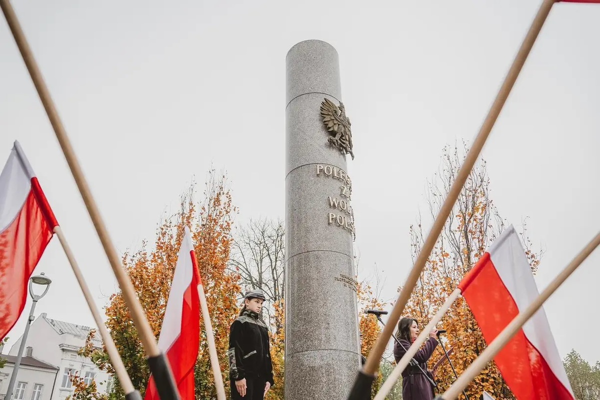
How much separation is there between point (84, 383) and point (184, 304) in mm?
13387

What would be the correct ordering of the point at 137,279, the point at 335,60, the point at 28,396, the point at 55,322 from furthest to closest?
1. the point at 55,322
2. the point at 28,396
3. the point at 137,279
4. the point at 335,60

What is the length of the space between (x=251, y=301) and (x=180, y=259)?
2.13m

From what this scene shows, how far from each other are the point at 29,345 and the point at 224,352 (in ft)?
106

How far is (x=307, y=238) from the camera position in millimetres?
5332

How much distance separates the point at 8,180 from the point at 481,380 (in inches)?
501

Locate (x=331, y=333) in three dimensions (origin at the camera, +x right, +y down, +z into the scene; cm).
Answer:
(32, 134, 478)

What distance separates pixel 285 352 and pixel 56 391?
36.2 metres

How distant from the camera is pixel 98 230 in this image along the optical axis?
985 mm

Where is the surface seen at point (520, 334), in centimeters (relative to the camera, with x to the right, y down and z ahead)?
(106, 65, 230)

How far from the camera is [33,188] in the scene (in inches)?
91.5

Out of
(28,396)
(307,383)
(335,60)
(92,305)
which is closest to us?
(92,305)

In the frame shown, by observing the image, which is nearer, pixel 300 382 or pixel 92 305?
pixel 92 305

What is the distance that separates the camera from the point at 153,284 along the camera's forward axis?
13.3 metres

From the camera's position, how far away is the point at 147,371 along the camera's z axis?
1140cm

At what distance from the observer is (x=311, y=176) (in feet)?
18.7

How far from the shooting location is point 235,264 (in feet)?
73.0

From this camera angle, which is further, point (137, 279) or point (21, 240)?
point (137, 279)

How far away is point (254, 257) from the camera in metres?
23.1

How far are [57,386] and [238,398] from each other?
36.8 metres

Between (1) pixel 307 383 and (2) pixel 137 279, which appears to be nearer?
(1) pixel 307 383

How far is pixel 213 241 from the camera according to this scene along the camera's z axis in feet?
51.2

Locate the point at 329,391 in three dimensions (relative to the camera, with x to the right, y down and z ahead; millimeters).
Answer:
(280, 1800, 4480)
